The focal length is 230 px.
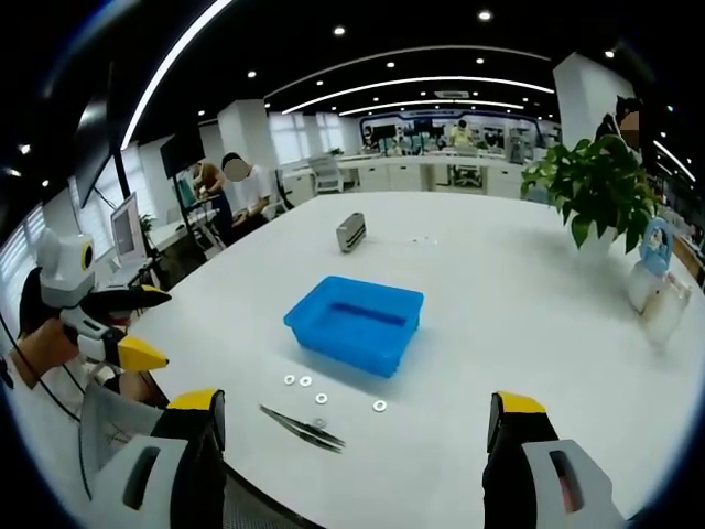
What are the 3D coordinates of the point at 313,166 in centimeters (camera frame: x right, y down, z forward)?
(-55.4, -149.7, 277.5)

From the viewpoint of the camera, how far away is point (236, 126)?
2.79m

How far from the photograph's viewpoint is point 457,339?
30.1 centimetres

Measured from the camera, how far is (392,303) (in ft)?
1.14

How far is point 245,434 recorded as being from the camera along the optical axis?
0.711 ft

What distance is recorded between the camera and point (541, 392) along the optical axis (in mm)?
194

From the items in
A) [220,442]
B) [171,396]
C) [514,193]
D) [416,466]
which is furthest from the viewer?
[514,193]

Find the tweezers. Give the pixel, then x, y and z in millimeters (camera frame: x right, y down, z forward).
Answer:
[303,429], at (-60, 171, 225)

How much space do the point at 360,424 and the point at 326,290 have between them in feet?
0.73

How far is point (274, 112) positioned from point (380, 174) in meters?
3.79

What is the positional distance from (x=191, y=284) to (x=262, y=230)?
0.38 metres

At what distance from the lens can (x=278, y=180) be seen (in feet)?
6.73

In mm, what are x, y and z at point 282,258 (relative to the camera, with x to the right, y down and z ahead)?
(-200, -61, 616)

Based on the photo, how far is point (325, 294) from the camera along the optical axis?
386 mm

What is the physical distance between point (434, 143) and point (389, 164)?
9.900 feet

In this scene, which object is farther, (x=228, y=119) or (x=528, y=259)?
(x=228, y=119)

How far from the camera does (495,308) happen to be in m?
0.34

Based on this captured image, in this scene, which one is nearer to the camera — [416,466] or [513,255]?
[416,466]
